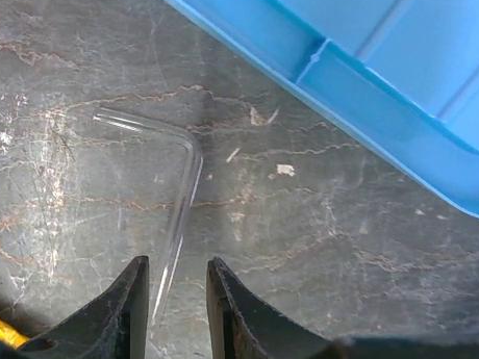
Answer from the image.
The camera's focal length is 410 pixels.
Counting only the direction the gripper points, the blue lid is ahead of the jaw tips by 6.4 centimetres.
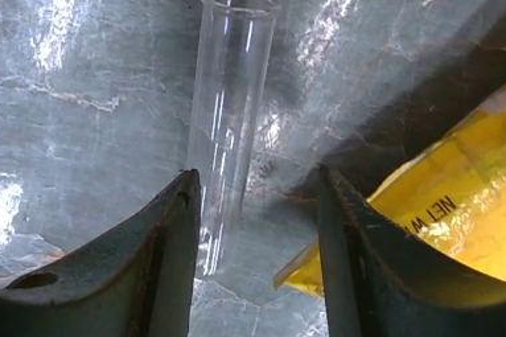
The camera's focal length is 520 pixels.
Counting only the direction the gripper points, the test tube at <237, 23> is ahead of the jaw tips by 3.9 centimetres.
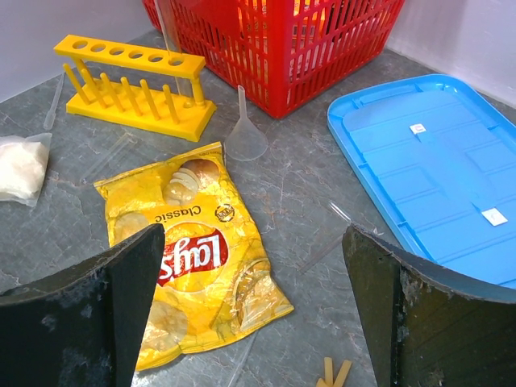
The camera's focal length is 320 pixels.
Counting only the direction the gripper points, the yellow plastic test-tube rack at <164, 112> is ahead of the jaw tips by 32.7 centimetres.
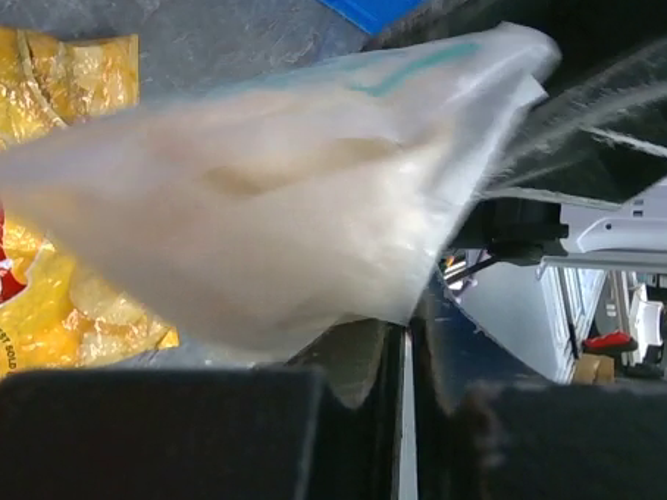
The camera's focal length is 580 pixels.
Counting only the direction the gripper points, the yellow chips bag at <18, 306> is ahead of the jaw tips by 4.4 centimetres.
